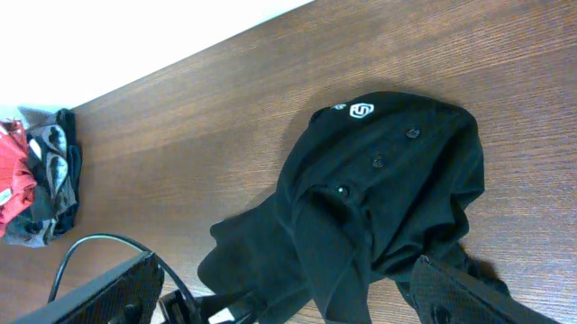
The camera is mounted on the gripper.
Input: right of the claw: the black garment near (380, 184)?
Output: Yes.
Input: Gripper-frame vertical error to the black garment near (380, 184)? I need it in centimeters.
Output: 5.5 centimeters down.
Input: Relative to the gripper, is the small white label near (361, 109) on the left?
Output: No.
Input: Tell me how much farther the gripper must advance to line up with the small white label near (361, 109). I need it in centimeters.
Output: 20.5 centimeters.
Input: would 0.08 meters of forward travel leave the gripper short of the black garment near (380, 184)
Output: Yes.
